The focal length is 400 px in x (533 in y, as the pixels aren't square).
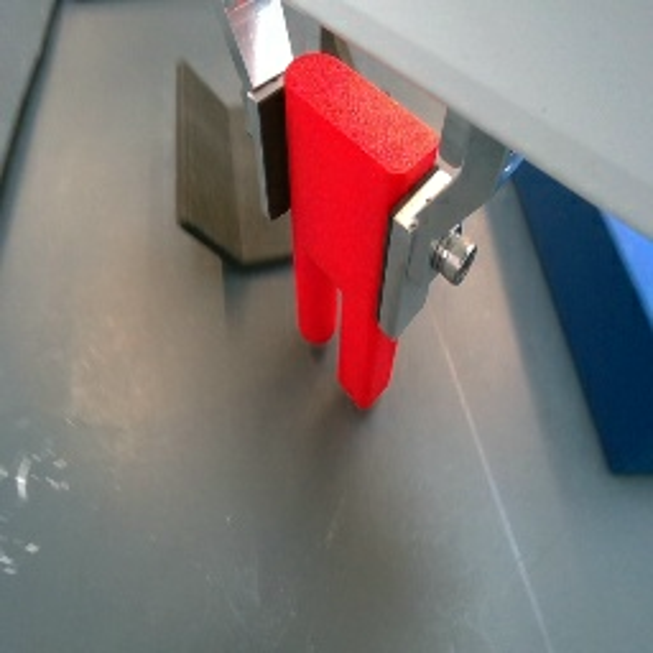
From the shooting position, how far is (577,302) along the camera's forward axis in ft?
0.672

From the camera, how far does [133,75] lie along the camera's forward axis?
32.3cm

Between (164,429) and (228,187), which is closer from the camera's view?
(164,429)

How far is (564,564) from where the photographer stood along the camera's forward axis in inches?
6.49

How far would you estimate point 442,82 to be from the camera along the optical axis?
0.244 feet

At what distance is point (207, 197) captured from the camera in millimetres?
223

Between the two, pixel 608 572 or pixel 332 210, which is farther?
pixel 608 572

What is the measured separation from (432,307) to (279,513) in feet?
0.386

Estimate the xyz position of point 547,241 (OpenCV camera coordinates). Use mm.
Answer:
(134, -38, 232)

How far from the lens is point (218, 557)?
6.48 inches

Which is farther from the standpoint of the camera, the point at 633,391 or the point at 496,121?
the point at 633,391

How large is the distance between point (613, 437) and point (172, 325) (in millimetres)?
221

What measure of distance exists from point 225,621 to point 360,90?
0.154 m

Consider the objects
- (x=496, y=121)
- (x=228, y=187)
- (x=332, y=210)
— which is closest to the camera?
(x=496, y=121)

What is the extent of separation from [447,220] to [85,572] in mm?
172

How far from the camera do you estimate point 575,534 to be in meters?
0.170

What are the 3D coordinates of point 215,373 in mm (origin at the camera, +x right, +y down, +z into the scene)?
(-53, 18, 203)

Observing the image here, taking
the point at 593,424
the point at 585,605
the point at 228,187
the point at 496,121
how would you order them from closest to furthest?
the point at 496,121, the point at 585,605, the point at 593,424, the point at 228,187

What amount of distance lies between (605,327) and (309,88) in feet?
0.525

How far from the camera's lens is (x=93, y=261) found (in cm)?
23.5

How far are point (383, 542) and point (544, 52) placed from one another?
147 mm

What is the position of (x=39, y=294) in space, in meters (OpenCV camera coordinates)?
(-0.159, -0.014, 0.224)

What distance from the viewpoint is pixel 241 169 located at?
0.860 ft
